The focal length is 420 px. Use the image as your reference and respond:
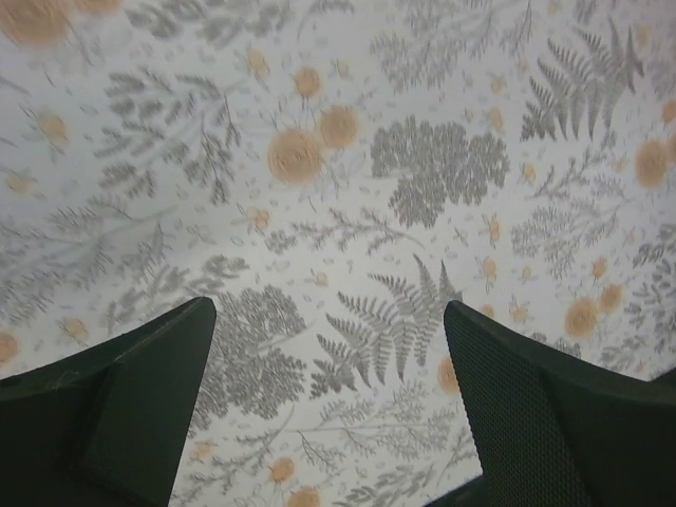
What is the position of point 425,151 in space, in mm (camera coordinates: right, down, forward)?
(78, -86, 336)

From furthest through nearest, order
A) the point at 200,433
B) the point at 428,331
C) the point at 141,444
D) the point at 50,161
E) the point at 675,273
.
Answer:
the point at 675,273 → the point at 428,331 → the point at 200,433 → the point at 50,161 → the point at 141,444

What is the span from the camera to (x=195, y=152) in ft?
0.94

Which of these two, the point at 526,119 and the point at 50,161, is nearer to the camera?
the point at 50,161

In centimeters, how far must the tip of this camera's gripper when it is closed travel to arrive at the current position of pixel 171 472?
6.9

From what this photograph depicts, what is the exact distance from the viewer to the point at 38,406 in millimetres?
61

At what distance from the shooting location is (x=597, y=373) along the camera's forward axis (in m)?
0.08

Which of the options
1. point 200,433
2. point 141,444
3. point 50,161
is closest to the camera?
point 141,444

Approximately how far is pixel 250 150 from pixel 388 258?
136 mm

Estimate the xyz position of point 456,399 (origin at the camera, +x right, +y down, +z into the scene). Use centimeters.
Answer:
(11.7, 13.1, 37.9)

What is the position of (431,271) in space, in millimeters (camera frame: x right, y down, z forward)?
(87, 12, 353)

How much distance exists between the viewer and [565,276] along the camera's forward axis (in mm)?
398

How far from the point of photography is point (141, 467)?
9.4 centimetres

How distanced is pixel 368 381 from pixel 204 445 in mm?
138

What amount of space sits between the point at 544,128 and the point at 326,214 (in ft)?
0.71

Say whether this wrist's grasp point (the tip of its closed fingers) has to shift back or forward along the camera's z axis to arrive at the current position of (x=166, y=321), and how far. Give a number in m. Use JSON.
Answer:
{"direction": "back", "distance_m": 0.034}

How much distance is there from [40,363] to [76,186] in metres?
0.12

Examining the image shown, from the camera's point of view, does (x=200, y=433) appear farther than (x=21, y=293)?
Yes

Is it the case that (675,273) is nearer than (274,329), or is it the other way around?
(274,329)

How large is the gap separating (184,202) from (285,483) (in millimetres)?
239

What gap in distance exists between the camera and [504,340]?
10.1 cm

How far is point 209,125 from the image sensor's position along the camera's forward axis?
0.28 m

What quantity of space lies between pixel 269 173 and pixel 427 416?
0.25 meters

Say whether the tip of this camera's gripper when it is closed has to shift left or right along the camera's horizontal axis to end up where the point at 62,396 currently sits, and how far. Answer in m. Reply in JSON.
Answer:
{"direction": "left", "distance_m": 0.042}

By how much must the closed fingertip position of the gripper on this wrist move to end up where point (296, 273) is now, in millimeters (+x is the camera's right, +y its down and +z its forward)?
(-24, -6, 168)

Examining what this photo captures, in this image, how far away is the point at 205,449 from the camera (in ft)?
1.03

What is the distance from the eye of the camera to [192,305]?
0.436ft
